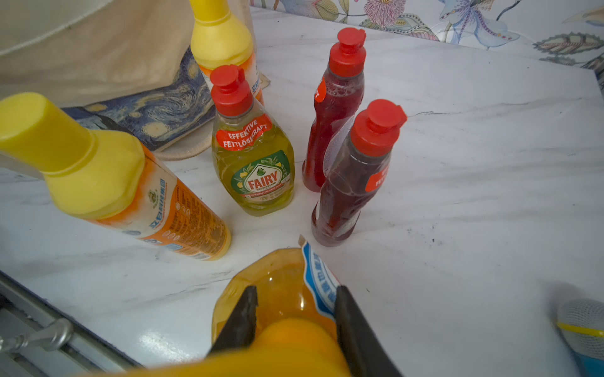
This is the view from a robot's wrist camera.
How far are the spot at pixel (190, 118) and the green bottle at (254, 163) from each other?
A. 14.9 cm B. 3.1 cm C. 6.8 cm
A.

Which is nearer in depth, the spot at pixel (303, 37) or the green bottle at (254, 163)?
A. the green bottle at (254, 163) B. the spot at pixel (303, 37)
A.

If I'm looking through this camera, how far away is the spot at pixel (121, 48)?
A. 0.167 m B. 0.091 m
A.

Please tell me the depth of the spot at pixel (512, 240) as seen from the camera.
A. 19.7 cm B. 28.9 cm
B.

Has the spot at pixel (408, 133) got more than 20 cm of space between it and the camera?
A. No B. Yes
B.

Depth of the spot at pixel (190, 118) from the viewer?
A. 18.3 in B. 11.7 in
B.

